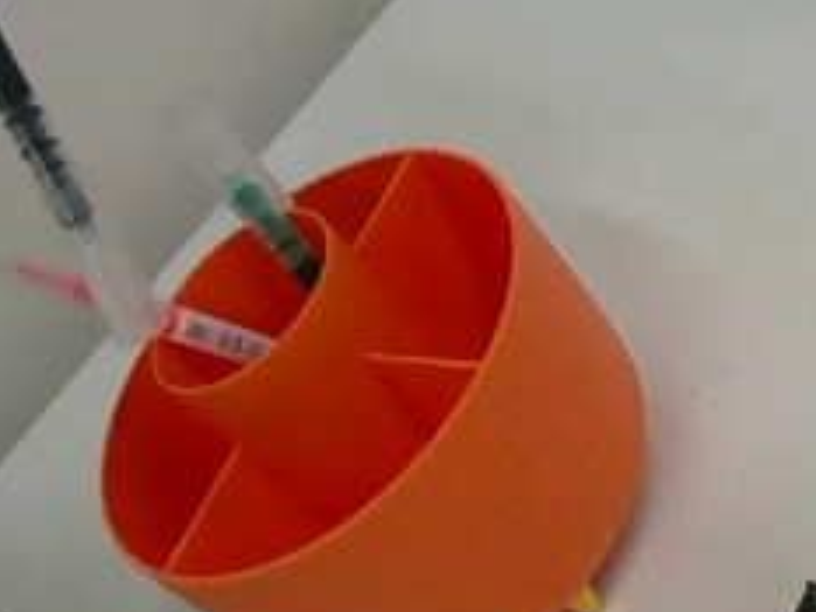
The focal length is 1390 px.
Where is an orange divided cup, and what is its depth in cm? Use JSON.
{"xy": [443, 442], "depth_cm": 33.1}
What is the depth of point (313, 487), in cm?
38.4
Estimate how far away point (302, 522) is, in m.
0.39
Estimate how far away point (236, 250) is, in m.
0.39
